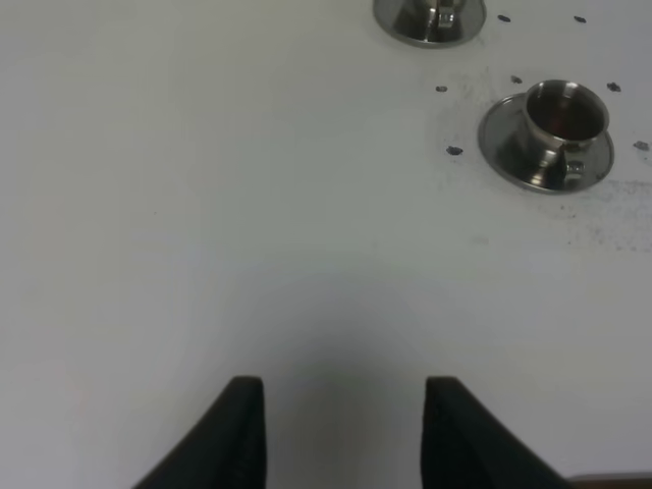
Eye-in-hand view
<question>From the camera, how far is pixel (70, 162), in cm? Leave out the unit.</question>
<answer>42.5</answer>
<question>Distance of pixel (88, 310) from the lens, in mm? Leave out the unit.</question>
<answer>370</answer>
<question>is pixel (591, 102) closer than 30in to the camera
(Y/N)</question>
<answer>Y</answer>
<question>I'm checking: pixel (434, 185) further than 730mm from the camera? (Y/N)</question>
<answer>N</answer>
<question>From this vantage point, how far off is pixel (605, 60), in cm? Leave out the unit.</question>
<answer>51.1</answer>
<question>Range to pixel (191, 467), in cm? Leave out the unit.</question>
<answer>8.7</answer>
